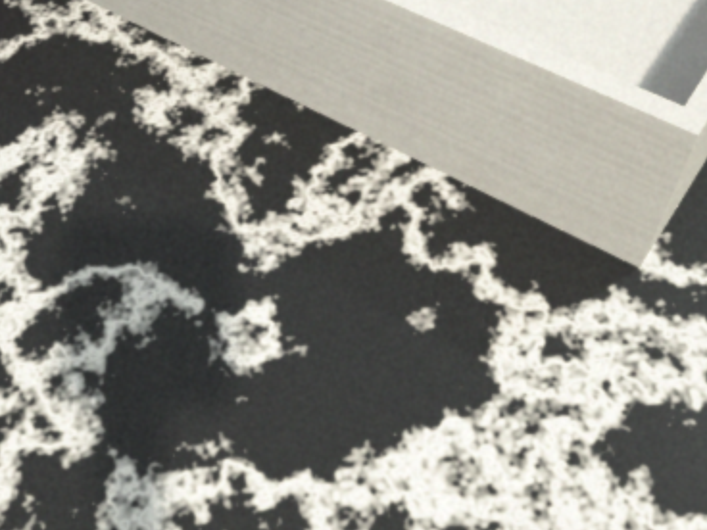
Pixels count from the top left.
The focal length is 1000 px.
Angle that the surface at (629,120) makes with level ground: 90 deg
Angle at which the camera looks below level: 57 deg
